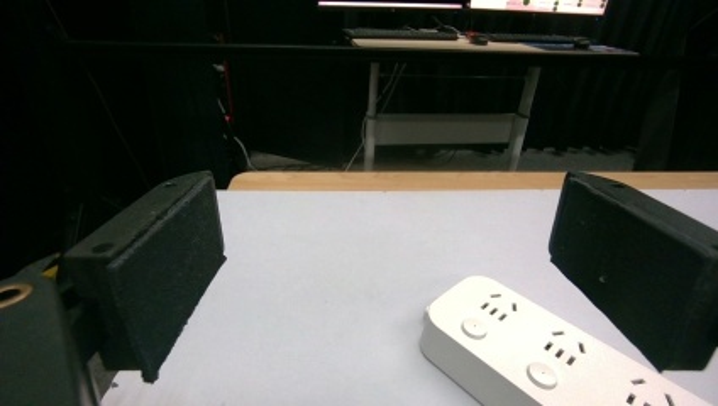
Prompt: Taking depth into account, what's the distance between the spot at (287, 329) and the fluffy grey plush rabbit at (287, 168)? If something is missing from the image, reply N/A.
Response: N/A

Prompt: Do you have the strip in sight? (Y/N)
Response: Y

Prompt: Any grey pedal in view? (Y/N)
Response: N

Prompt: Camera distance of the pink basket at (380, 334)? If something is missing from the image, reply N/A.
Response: N/A

